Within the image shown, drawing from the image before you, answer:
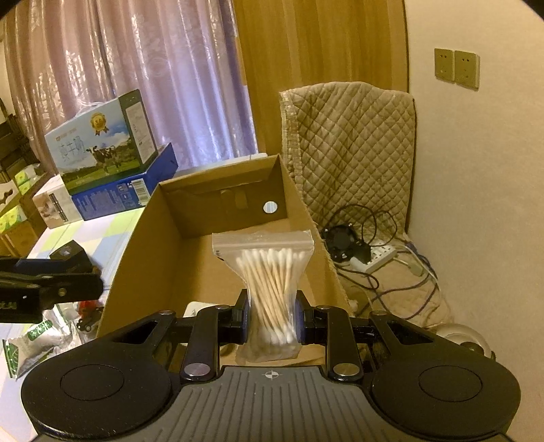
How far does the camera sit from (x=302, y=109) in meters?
0.60

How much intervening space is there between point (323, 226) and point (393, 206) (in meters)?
0.24

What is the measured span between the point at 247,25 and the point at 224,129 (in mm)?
948

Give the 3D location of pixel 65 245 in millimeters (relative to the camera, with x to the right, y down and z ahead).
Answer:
(-461, 24, 435)

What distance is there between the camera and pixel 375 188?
733mm

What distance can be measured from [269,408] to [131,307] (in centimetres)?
24.7

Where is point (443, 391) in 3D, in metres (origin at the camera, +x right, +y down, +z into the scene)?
(0.041, 0.037, 0.041)

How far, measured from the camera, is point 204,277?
0.38 m

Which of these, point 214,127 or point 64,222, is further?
point 214,127

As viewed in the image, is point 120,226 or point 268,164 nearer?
point 268,164

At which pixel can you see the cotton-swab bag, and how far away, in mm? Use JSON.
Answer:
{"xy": [269, 289], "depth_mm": 135}

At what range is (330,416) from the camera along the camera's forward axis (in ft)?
0.14

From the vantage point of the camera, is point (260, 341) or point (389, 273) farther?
point (389, 273)

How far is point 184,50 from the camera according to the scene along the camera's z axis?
1091 mm

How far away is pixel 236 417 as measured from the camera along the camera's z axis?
0.04 m

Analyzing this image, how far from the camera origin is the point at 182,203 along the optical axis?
1.345ft

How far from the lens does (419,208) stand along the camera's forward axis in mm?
724

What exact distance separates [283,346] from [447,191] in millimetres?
670
